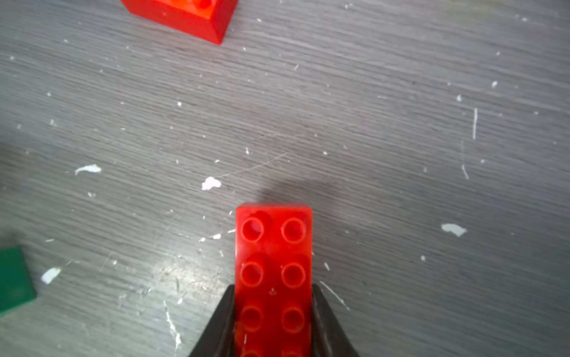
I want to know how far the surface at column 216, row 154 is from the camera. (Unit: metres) About 0.12 m.
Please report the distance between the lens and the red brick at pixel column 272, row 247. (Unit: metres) About 0.07 m.
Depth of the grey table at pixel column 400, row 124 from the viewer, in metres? About 0.11 m.
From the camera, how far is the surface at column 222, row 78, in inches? About 5 in.
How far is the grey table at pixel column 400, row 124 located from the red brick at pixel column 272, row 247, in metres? About 0.10 m.
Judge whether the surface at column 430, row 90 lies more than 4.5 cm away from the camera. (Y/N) Y.
